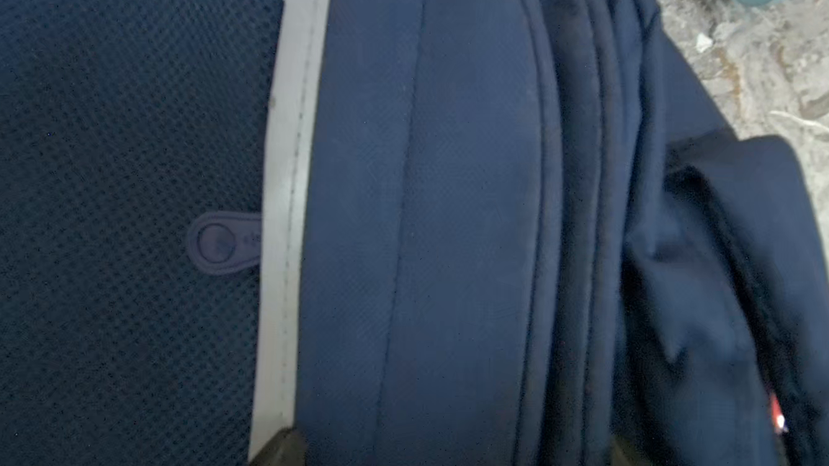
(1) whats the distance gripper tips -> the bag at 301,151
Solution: ~0.069 m
